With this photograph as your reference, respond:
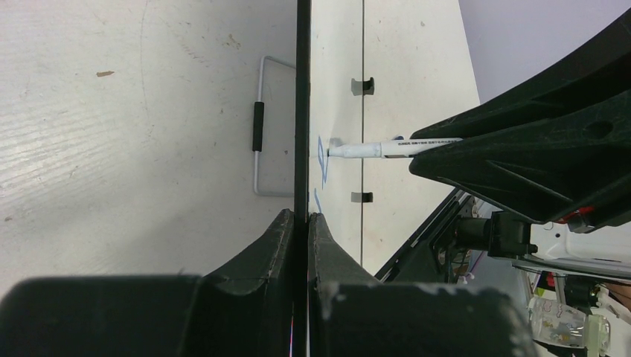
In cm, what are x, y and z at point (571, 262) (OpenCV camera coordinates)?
(38.0, 11.7, 46.8)

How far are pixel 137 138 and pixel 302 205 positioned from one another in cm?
20.1

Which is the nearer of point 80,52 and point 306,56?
point 306,56

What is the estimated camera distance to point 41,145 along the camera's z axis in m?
0.23

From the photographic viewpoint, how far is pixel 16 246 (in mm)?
215

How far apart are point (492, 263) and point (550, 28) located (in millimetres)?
514

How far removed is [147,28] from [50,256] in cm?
19.6

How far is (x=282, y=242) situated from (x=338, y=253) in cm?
2.0

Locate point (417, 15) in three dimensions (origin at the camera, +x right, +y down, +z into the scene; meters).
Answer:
(0.183, -0.296, 0.565)

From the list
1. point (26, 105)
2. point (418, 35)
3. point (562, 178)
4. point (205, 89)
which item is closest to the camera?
point (562, 178)

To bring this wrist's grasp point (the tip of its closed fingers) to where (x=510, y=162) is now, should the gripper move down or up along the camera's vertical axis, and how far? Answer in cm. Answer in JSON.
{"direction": "up", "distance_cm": 2.7}

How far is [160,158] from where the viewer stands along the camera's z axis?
277mm

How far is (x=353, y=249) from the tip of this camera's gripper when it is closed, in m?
0.30

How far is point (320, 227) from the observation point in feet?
0.40

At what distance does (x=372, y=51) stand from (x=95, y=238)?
0.42m

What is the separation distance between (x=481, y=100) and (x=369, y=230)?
1.740ft

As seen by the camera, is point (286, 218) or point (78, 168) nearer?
point (286, 218)

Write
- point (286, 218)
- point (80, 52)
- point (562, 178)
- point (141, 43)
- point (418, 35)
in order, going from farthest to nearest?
point (418, 35) > point (141, 43) > point (80, 52) > point (562, 178) > point (286, 218)

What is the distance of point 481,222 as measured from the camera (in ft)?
1.94

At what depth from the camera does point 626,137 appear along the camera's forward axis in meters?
0.12

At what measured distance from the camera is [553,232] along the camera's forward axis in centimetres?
48.2

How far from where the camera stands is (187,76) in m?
0.29

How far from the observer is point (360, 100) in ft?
1.50

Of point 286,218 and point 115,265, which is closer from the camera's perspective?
point 286,218

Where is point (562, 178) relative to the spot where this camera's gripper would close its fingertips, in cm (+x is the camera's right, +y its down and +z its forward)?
(12.8, -1.9, 0.8)

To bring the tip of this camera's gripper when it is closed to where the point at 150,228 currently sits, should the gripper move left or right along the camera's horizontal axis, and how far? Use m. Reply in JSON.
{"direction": "left", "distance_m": 0.132}

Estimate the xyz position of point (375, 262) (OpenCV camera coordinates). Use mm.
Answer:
(90, 117, 471)
